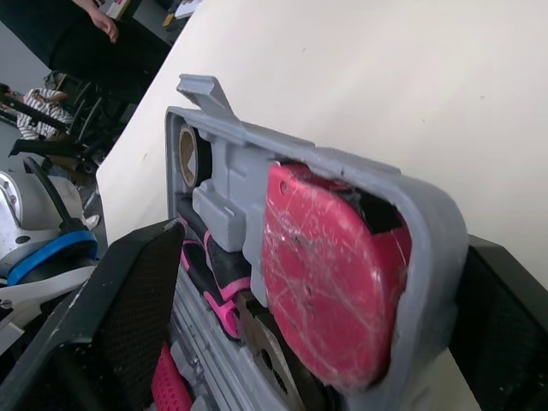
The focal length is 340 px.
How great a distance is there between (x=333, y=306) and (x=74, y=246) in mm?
230

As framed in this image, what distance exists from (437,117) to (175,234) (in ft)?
0.435

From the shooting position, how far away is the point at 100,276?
0.210 ft

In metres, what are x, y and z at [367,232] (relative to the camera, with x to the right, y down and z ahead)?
(0.018, 0.005, 0.066)

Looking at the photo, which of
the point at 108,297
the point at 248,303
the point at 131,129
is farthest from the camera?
the point at 131,129

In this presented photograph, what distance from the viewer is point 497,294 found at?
6.3 centimetres

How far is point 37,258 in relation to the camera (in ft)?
0.740

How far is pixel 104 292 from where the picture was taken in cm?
6.1

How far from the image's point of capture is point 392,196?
67 mm

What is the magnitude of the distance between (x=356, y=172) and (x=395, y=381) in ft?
0.146

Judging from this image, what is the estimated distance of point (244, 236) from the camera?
0.138 metres

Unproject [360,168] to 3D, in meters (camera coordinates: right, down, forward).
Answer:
(0.019, -0.009, 0.075)

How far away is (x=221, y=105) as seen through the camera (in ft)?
0.425

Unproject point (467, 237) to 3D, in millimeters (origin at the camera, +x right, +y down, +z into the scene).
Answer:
(40, 6, 71)

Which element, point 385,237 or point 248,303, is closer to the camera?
point 385,237

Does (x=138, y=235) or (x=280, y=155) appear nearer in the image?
(x=138, y=235)

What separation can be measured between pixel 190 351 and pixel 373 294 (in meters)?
0.149

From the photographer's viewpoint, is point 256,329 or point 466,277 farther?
point 256,329

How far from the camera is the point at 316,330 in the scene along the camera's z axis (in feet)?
0.273

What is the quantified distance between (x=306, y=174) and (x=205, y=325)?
0.392 ft

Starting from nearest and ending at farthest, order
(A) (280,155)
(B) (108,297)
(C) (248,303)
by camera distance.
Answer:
(B) (108,297) < (A) (280,155) < (C) (248,303)

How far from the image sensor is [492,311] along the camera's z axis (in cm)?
6.4

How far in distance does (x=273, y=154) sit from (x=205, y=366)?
121 millimetres
